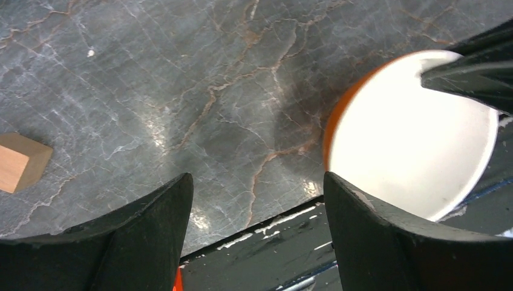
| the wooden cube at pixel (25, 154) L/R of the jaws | left |
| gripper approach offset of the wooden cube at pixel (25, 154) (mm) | 12 |
